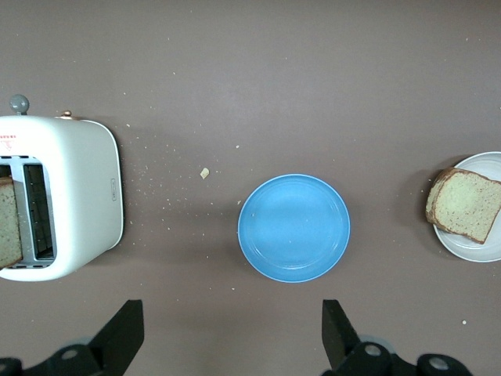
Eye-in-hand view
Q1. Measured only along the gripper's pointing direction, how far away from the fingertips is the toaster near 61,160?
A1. 22.9cm

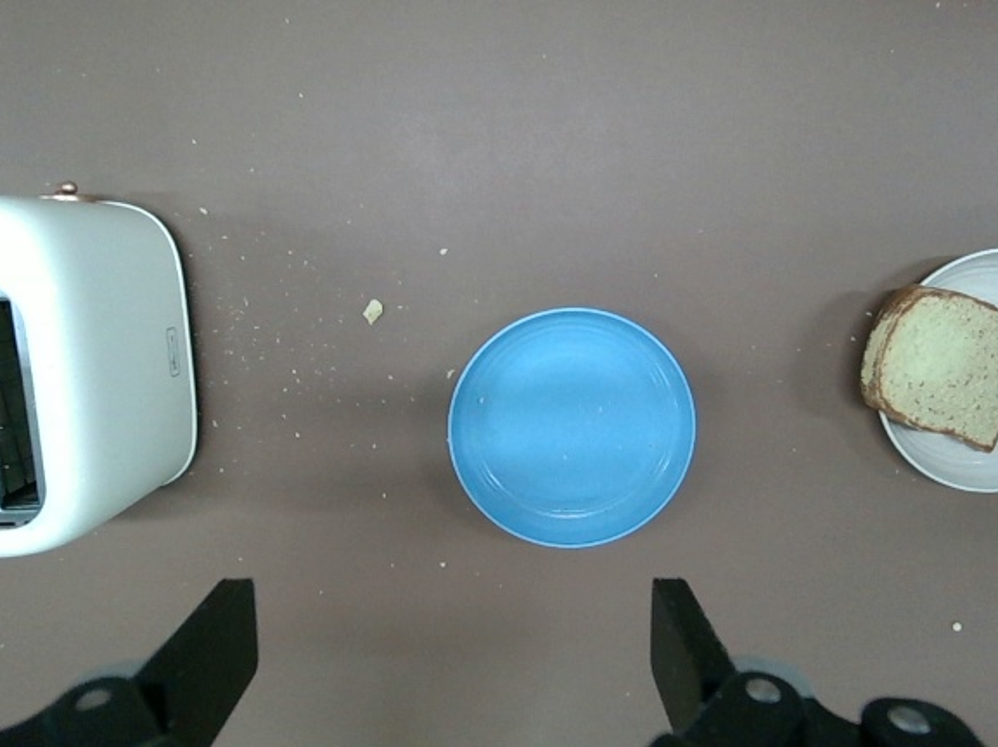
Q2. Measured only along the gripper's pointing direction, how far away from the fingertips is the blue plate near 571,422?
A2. 39.0cm

